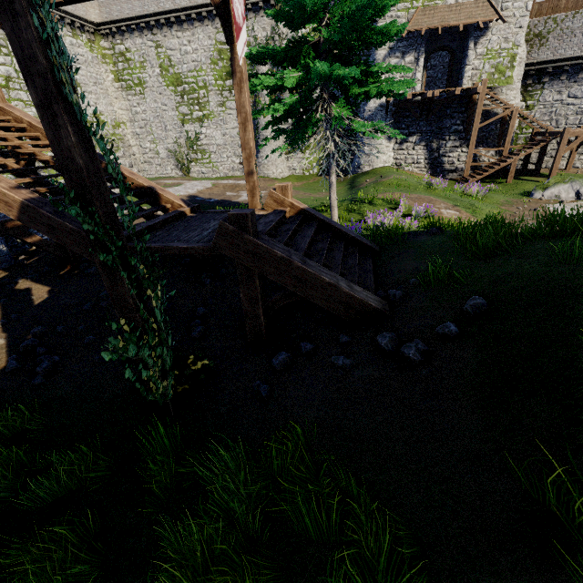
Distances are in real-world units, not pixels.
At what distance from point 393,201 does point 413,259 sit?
9.36m

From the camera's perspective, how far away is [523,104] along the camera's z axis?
23.0 m

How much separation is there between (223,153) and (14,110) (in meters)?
24.2

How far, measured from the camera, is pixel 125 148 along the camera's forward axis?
30.4 metres

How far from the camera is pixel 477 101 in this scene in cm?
2022

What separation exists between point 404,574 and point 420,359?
205 cm

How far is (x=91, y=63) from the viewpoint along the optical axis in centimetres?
2675

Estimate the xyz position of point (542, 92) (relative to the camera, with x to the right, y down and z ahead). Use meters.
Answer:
(19.17, -15.20, 22.27)

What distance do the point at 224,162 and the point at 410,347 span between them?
103 feet

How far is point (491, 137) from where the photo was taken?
72.9 ft

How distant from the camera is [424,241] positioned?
23.2 ft

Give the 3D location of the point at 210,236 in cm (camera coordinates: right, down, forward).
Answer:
(-162, -110, 584)

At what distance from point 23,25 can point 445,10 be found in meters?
26.9

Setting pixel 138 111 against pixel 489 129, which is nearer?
pixel 489 129

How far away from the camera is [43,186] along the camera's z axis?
6.37 m

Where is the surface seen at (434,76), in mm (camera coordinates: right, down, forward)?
(13526, -20353, 27656)

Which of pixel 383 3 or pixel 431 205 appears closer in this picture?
pixel 383 3

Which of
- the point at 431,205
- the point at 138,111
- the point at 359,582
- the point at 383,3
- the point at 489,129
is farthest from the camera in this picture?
the point at 138,111

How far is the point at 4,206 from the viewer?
541 centimetres

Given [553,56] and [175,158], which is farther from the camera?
[175,158]

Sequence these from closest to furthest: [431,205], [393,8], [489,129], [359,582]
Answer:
[359,582] → [431,205] → [393,8] → [489,129]

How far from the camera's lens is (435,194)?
624 inches

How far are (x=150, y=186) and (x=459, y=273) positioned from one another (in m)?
7.73
